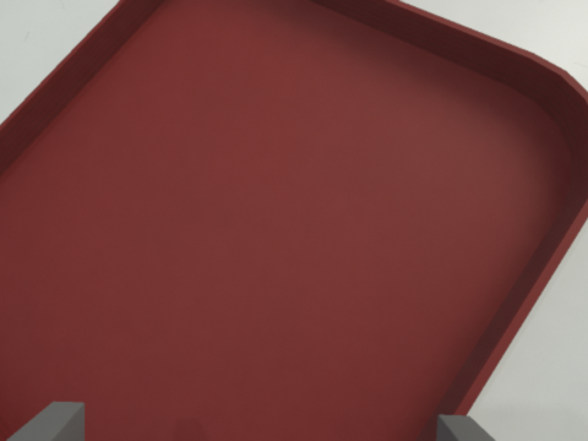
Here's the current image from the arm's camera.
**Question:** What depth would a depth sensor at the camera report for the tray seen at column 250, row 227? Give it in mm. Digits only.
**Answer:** 159

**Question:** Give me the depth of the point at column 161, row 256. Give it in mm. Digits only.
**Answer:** 159

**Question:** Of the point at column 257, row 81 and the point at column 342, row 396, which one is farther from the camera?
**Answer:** point at column 257, row 81

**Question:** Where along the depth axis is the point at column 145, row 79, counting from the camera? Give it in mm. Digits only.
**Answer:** 191

